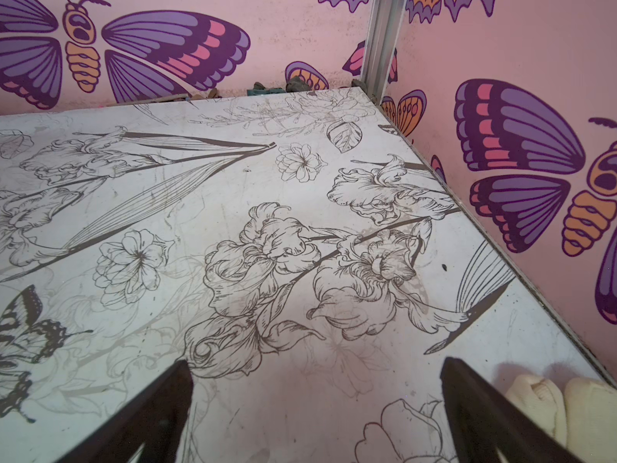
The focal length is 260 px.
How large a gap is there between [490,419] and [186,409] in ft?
0.325

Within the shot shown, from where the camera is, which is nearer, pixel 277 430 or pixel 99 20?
pixel 277 430

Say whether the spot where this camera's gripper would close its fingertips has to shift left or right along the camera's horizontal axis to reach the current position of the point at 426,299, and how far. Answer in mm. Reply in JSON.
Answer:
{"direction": "right", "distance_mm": 86}

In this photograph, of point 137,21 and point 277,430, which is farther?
point 137,21

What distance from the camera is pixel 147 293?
19.3cm

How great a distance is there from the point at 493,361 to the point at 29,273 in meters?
0.333

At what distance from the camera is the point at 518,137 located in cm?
24.0

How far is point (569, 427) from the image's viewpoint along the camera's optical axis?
0.459 ft

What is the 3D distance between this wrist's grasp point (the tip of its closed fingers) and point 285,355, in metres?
0.081

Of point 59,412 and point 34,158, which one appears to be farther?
point 34,158

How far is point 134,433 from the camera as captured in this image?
72 mm

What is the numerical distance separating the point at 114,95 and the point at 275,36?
238mm

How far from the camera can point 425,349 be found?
174mm

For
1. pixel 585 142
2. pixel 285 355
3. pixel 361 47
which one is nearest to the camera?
pixel 285 355

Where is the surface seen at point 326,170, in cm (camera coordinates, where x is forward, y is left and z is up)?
(28.2, -2.0, 6.2)

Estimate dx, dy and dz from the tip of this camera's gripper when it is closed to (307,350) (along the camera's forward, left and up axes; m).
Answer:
(0.076, 0.005, -0.023)

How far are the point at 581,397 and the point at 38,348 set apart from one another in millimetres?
326

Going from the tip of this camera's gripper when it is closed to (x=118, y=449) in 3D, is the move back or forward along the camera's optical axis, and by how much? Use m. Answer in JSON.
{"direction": "back", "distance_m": 0.029}

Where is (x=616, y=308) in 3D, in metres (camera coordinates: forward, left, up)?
(0.194, -0.241, -0.056)

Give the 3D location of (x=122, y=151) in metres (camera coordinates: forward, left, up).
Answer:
(0.291, 0.203, 0.082)

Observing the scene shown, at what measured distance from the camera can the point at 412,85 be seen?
37.1cm

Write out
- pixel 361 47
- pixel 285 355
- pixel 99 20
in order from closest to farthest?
pixel 285 355 → pixel 99 20 → pixel 361 47

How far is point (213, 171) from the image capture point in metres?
0.276

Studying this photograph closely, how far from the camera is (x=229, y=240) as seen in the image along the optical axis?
0.734ft

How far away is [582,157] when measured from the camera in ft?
0.645

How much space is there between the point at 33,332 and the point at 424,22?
0.475 meters

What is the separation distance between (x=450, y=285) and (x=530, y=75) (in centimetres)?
18.9
